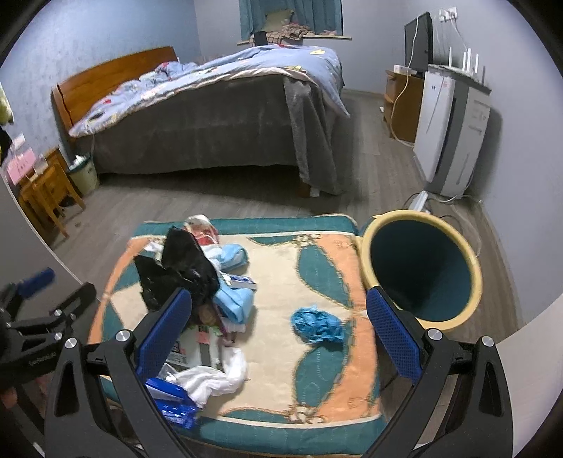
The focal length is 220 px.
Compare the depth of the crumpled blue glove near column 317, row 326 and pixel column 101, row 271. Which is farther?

pixel column 101, row 271

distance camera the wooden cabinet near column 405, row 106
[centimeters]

109

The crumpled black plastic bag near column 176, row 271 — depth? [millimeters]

246

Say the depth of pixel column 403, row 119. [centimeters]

117

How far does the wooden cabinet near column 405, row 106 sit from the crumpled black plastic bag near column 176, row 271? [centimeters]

156

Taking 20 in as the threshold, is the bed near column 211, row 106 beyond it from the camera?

yes

